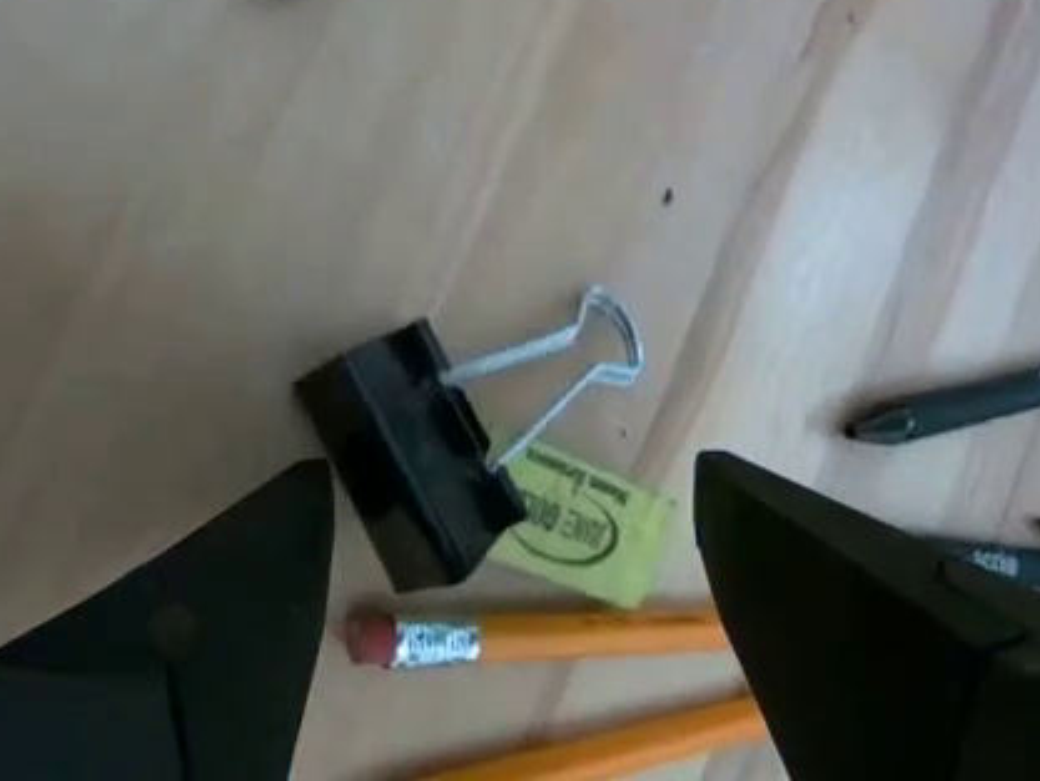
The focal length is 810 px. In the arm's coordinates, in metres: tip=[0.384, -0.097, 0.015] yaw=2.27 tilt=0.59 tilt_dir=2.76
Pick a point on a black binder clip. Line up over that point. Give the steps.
Black binder clip: pixel (415, 455)
Where the gripper would land: (508, 480)
Offset right in the picture ≈ -0.015 m
Offset up in the picture ≈ 0.004 m
Picture right, in the arm's axes = (cos(yaw), sin(yaw)) = (cos(2.27), sin(2.27)) = (-0.644, 0.765)
Picture up, in the arm's axes = (-sin(yaw), cos(yaw)) = (-0.765, -0.644)
Move = offset right × picture right + offset up × picture up = -0.015 × (-0.644, 0.765) + 0.004 × (-0.765, -0.644) = (0.007, -0.014) m
Target = tip + move = (0.384, -0.097) + (0.007, -0.014) = (0.391, -0.111) m
Length of the move = √(0.007² + (-0.014)²) = 0.016 m
Lined up already (within 0.02 m)? 0.016 < 0.02, so yes
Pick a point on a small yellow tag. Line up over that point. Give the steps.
Small yellow tag: pixel (577, 530)
Where the gripper would land: (508, 480)
Offset right in the picture ≈ 0.019 m
Offset up in the picture ≈ -0.013 m
Picture right, in the arm's axes = (cos(yaw), sin(yaw)) = (cos(2.27), sin(2.27)) = (-0.644, 0.765)
Picture up, in the arm's axes = (-sin(yaw), cos(yaw)) = (-0.765, -0.644)
Move = offset right × picture right + offset up × picture up = 0.019 × (-0.644, 0.765) + (-0.013) × (-0.765, -0.644) = (-0.002, 0.023) m
Target = tip + move = (0.384, -0.097) + (-0.002, 0.023) = (0.382, -0.074) m
Length of the move = √((-0.002)² + 0.023²) = 0.023 m
Lined up already (within 0.02 m)? 0.023 ≥ 0.02, so no
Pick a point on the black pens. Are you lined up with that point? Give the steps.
Black pens: pixel (1026, 390)
Where the gripper would land: (508, 480)
Offset right in the picture ≈ 0.142 m
Offset up in the picture ≈ 0.001 m
Picture right, in the arm's axes = (cos(yaw), sin(yaw)) = (cos(2.27), sin(2.27)) = (-0.644, 0.765)
Picture up, in the arm's axes = (-sin(yaw), cos(yaw)) = (-0.765, -0.644)
Move = offset right × picture right + offset up × picture up = 0.142 × (-0.644, 0.765) + 0.001 × (-0.765, -0.644) = (-0.092, 0.108) m
Target = tip + move = (0.384, -0.097) + (-0.092, 0.108) = (0.292, 0.011) m
Length of the move = √((-0.092)² + 0.108²) = 0.142 m
Lined up (within 0.02 m)? 0.142 ≥ 0.02, so no
